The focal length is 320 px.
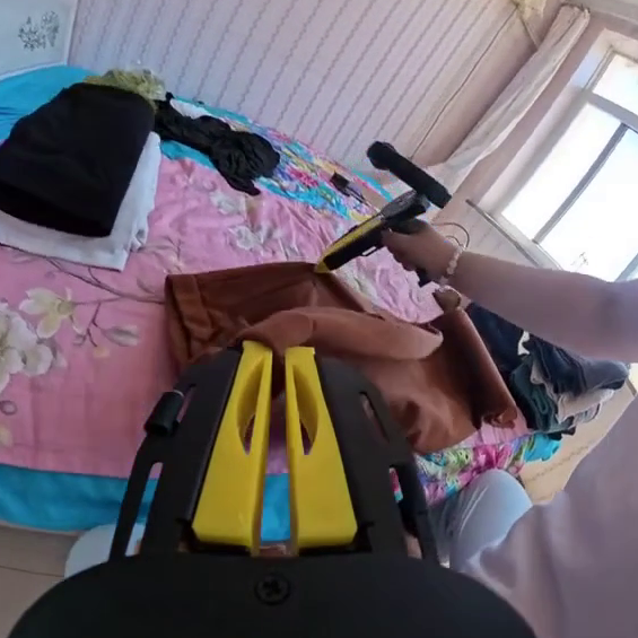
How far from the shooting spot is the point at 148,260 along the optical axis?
18.66 inches

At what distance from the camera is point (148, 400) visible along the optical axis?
33.3cm

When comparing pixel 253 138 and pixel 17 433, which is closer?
pixel 17 433

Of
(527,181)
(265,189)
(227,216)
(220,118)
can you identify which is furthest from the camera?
(527,181)

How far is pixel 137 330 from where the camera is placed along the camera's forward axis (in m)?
0.380

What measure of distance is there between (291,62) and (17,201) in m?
2.036

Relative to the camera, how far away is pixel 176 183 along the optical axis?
703 mm

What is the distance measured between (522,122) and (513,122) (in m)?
0.134

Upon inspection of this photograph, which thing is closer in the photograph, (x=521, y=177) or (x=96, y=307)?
(x=96, y=307)

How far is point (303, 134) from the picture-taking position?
2068mm

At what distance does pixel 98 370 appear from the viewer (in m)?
0.312

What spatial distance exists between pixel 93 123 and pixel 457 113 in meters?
2.672

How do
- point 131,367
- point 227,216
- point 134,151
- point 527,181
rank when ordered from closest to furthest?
1. point 131,367
2. point 134,151
3. point 227,216
4. point 527,181

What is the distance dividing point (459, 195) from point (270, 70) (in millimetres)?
1710

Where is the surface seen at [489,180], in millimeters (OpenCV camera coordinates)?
(1359, -1098, 2206)

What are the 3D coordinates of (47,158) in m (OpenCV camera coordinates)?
(-0.386, -0.246, 0.322)

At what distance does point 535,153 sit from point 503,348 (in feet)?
6.768

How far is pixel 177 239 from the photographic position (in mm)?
558

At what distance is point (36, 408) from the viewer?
24.3 cm

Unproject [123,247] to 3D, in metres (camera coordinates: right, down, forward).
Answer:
(-0.303, -0.117, 0.432)

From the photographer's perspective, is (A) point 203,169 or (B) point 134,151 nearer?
(B) point 134,151

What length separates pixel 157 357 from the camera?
0.376 m

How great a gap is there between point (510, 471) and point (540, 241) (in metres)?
1.953
